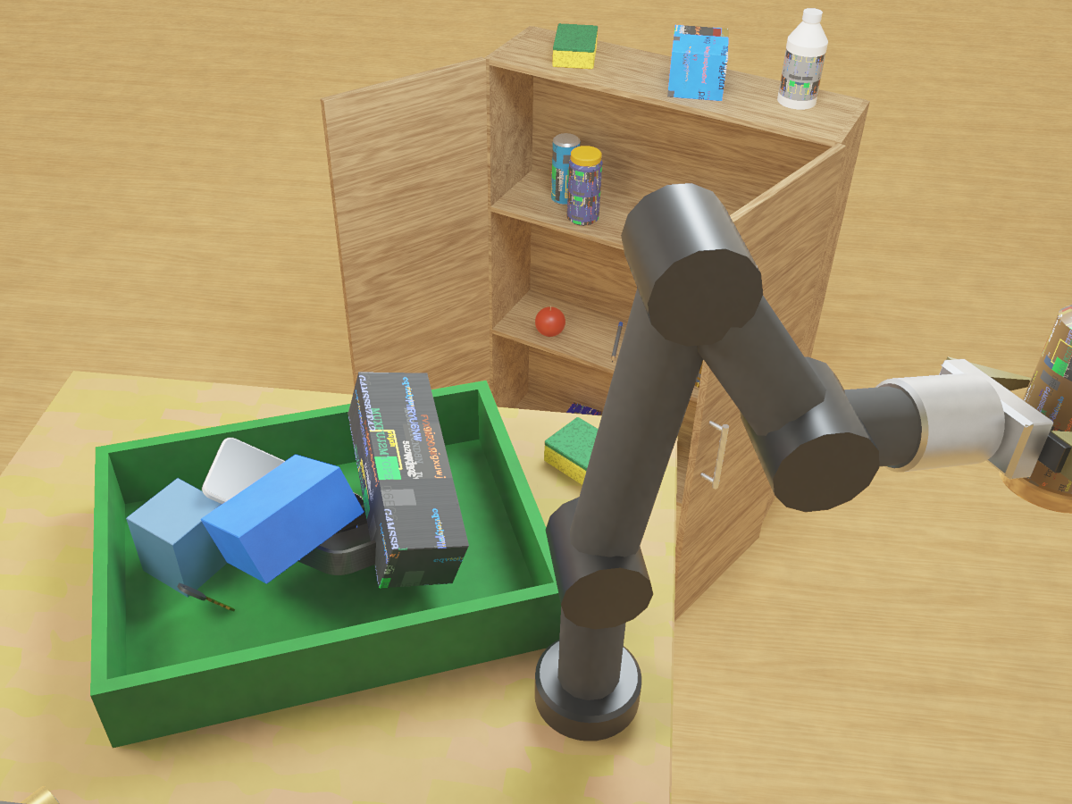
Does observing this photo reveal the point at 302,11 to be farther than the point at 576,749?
Yes

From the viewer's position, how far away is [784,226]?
1.70 meters

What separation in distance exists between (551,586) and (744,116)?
1.12 meters

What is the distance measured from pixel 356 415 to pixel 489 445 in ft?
0.51

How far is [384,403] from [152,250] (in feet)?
7.76

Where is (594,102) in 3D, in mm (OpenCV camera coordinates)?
(114, -585, 2121)

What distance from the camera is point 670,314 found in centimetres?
64.5

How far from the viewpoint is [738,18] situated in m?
4.60

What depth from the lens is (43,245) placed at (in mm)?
3165

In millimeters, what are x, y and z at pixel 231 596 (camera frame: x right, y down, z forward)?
(-288, 184, 1029)

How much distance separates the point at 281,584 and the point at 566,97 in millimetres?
1383

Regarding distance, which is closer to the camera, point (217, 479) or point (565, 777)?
point (565, 777)

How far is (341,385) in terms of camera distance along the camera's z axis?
2.70 meters

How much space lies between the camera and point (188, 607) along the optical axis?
1.02m

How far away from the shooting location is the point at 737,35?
14.620 ft

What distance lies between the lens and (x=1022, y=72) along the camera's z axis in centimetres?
422.0

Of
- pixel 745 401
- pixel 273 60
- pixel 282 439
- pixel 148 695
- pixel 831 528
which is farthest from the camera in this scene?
pixel 273 60
